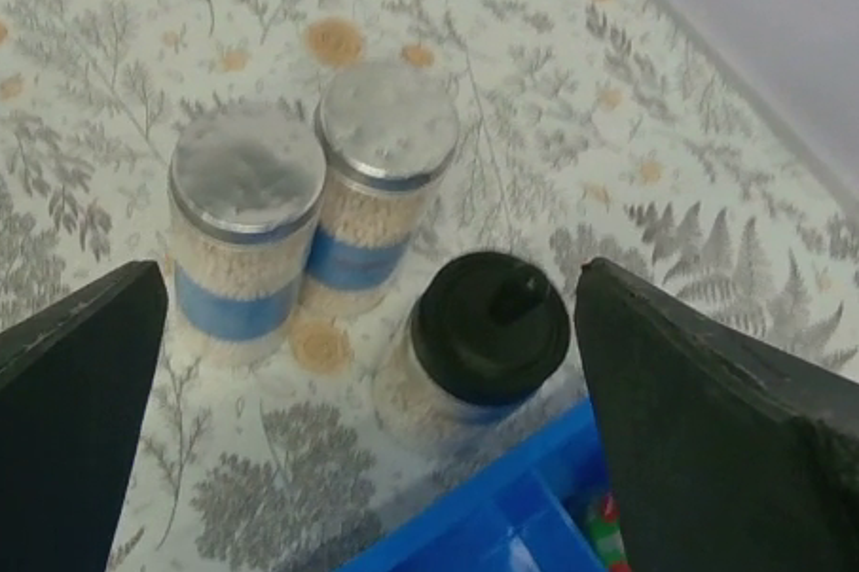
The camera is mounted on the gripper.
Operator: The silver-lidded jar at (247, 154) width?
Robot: approximately 2.1 inches
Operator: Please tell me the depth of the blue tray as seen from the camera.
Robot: approximately 15.0 inches
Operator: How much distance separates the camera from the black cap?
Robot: approximately 12.9 inches
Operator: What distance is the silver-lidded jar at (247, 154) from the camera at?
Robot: approximately 11.9 inches
